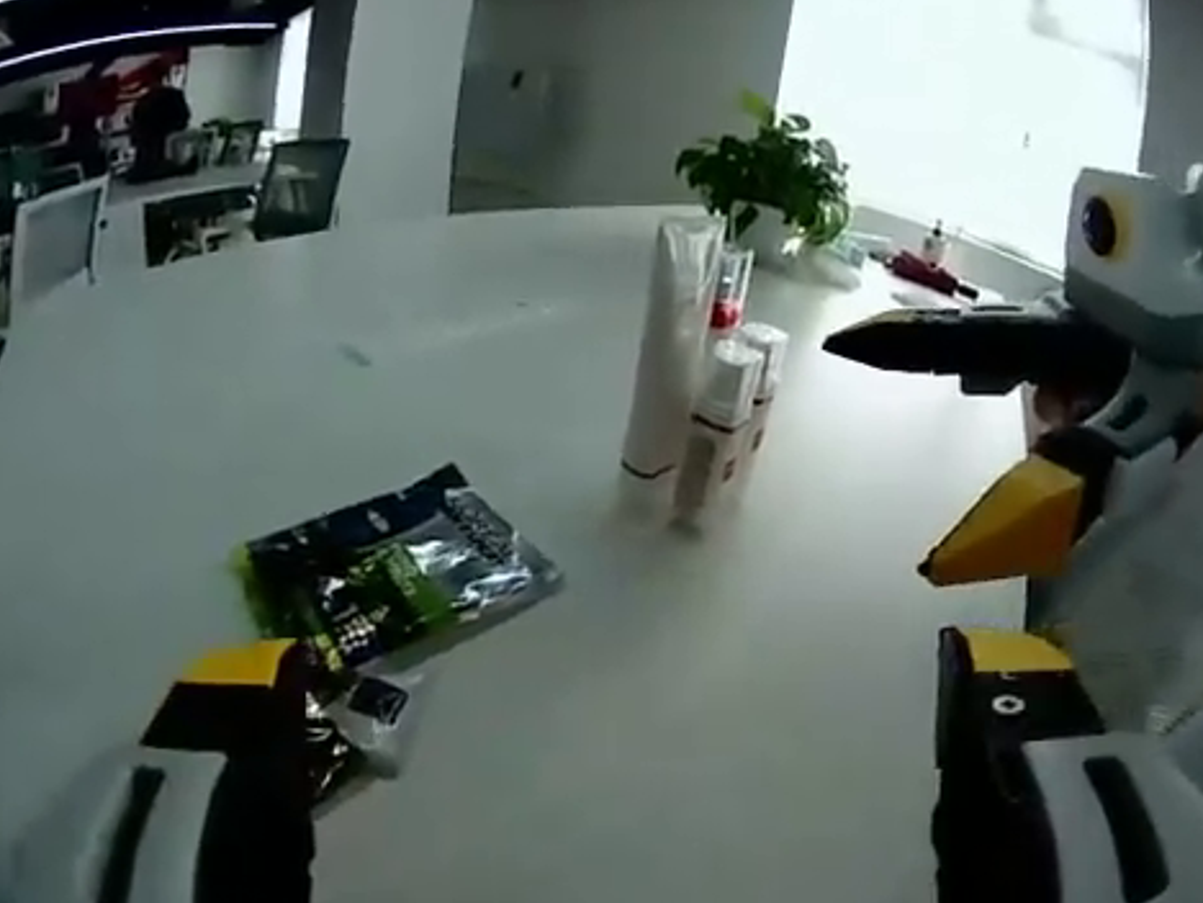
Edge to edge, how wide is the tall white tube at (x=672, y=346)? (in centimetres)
About 3.5 cm.
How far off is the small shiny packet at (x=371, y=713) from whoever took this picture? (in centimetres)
18.6 cm from the camera.
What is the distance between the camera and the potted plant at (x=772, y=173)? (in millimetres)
Approximately 1010 mm.
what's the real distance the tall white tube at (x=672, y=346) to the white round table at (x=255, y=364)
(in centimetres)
Best guess: 40.6 cm.
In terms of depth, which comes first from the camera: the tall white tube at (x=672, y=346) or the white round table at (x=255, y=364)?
Going with the tall white tube.
